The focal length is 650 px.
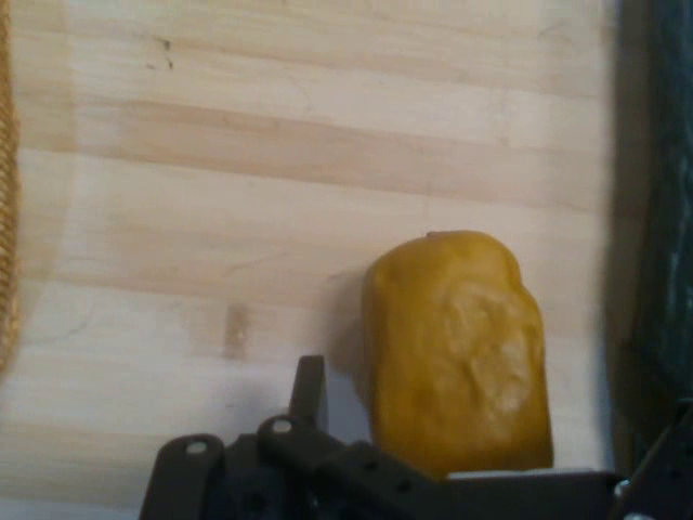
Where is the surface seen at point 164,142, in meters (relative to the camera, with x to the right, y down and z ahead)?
(-0.067, -0.043, 0.240)

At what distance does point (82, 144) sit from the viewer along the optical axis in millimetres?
238

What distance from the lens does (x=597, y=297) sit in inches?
9.63

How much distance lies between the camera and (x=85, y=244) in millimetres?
232

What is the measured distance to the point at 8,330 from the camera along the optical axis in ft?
0.722

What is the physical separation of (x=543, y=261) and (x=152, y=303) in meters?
0.143

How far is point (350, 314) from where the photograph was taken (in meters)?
0.237

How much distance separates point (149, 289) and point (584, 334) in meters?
0.158

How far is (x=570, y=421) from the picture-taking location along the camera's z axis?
0.780 ft

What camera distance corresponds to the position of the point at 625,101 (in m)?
0.258

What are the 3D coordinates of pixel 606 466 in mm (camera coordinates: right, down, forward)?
(93, 75, 238)

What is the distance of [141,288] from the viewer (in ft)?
0.760

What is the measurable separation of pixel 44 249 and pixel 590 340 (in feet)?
0.650

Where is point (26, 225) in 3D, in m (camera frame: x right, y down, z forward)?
(-0.112, -0.012, 0.232)

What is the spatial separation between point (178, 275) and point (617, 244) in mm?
163

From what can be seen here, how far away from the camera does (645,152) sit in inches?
10.01

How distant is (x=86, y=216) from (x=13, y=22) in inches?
3.08

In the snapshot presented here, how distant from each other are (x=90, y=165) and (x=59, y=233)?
27 millimetres
